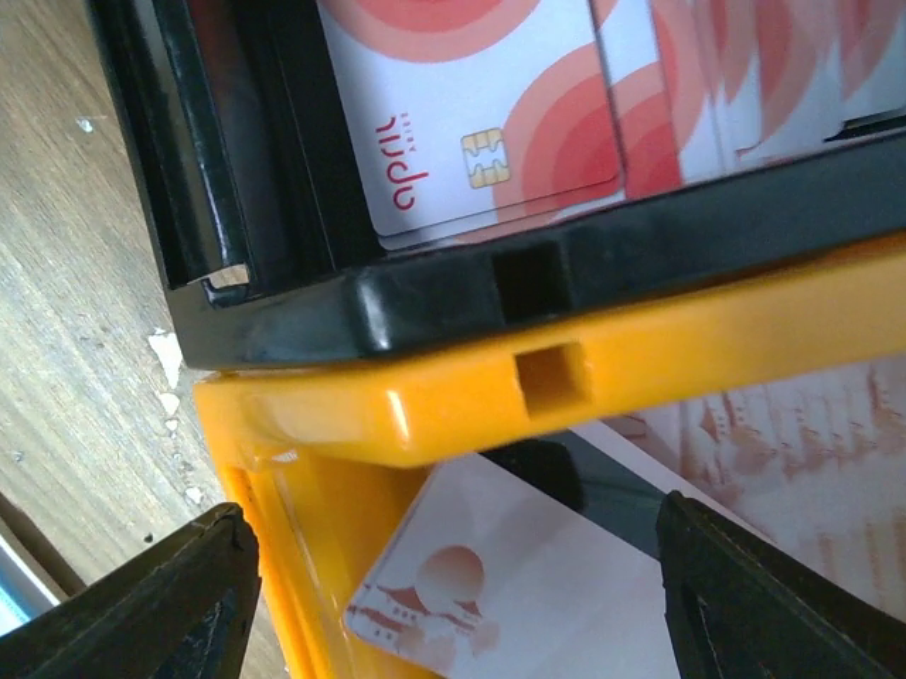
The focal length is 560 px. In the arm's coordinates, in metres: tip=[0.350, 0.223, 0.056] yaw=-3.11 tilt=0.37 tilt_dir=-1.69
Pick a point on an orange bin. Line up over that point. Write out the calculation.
Orange bin: at (425, 403)
Spot straight below the gripper: (457, 530)
Error right in the image ~ -0.005 m
Error up in the image ~ 0.030 m
Image right, in the arm's axes = (cos(yaw), sin(yaw)) = (cos(-3.11), sin(-3.11)) = (-1.000, -0.032)
Image up, in the arm's axes = (-sin(yaw), cos(yaw)) = (0.032, -1.000)
Move = error right * image right + error up * image up = -0.005 * (-1.000, -0.032) + 0.030 * (0.032, -1.000) = (0.006, -0.030) m
Target = tip + move = (0.350, 0.223) + (0.006, -0.030) = (0.356, 0.193) m
Length of the move = sqrt(0.006**2 + (-0.030)**2) = 0.031 m
Already lined up (within 0.02 m)? 0.031 >= 0.02, so no
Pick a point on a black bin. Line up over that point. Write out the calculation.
Black bin: at (425, 304)
Spot straight below the gripper: (457, 530)
Error right in the image ~ -0.005 m
Error up in the image ~ 0.040 m
Image right, in the arm's axes = (cos(yaw), sin(yaw)) = (cos(-3.11), sin(-3.11)) = (-1.000, -0.032)
Image up, in the arm's axes = (-sin(yaw), cos(yaw)) = (0.032, -1.000)
Move = error right * image right + error up * image up = -0.005 * (-1.000, -0.032) + 0.040 * (0.032, -1.000) = (0.006, -0.040) m
Target = tip + move = (0.350, 0.223) + (0.006, -0.040) = (0.356, 0.183) m
Length of the move = sqrt(0.006**2 + (-0.040)**2) = 0.040 m
Already lined up (within 0.02 m)? 0.040 >= 0.02, so no
